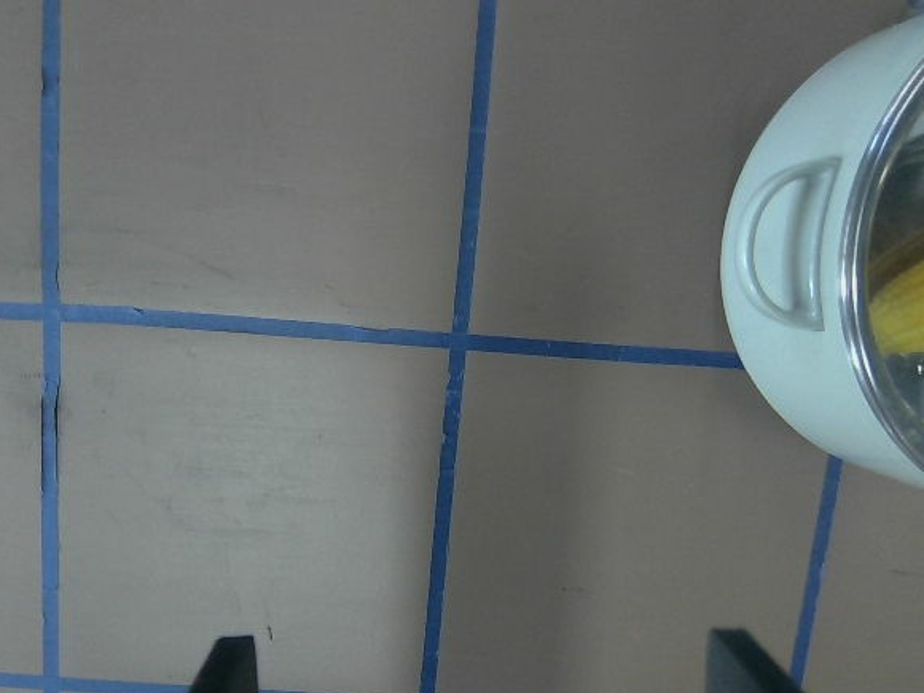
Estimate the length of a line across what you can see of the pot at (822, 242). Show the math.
True size ≈ 19.1 cm
Edges: (822, 67), (822, 446)
Apparent size = 446 - 67 = 379 px
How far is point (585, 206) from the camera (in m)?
0.426
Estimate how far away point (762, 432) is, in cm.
45.0
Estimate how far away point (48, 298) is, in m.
0.428
